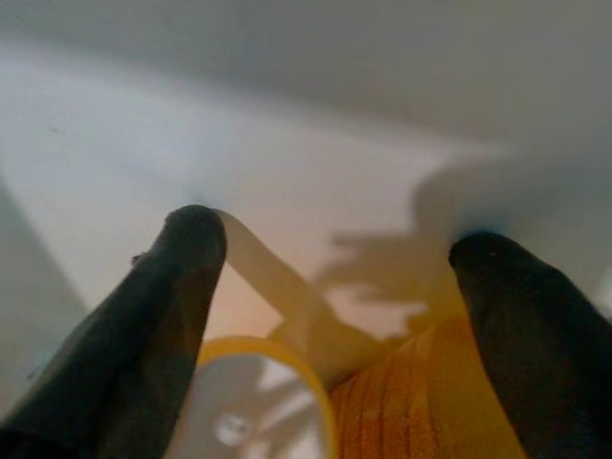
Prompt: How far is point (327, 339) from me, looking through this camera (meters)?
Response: 0.131

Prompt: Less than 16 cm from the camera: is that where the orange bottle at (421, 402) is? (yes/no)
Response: yes

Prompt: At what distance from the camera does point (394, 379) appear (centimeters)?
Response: 10.7

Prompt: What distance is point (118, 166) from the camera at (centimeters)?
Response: 9.6

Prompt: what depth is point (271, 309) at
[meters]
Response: 0.124

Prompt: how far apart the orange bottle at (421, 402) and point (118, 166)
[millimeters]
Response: 100

